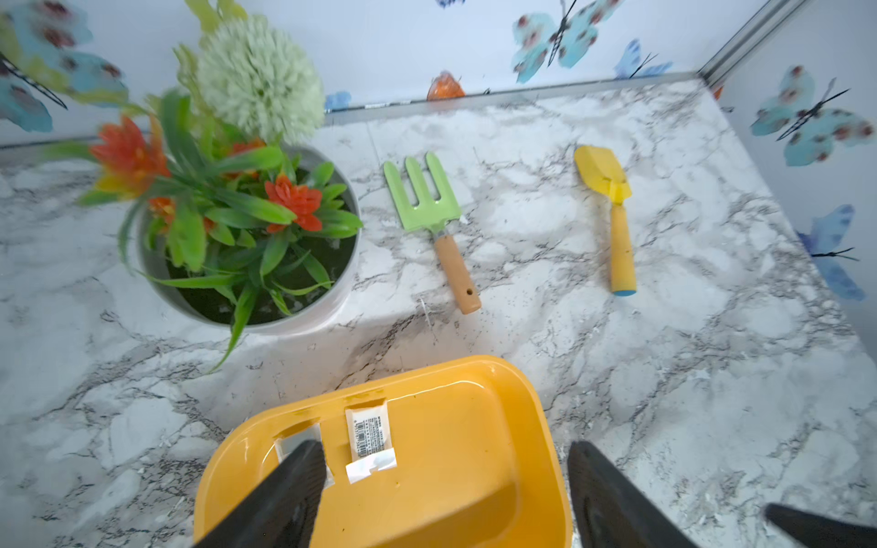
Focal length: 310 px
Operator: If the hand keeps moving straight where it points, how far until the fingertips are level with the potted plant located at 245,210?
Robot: The forward distance from the fingertips along the approach axis to the potted plant located at 245,210 is 0.071 metres.
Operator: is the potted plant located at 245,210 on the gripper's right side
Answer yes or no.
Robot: No.
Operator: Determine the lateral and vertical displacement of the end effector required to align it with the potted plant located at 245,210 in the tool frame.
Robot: The in-plane displacement from the gripper axis to the potted plant located at 245,210 amounts to 0.087 metres left and 0.053 metres up.
